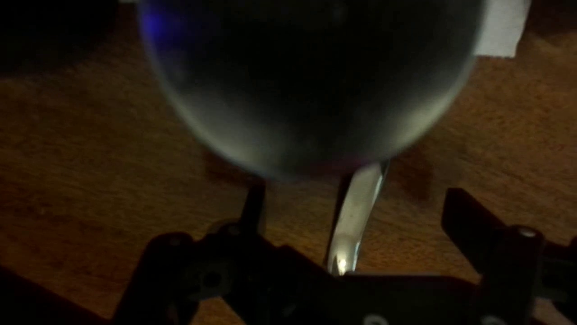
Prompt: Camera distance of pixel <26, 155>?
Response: 146 millimetres

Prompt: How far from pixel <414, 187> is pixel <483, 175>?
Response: 37 millimetres

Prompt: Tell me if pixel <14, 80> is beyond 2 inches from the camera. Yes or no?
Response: yes

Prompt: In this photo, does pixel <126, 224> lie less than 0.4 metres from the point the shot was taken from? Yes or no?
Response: yes

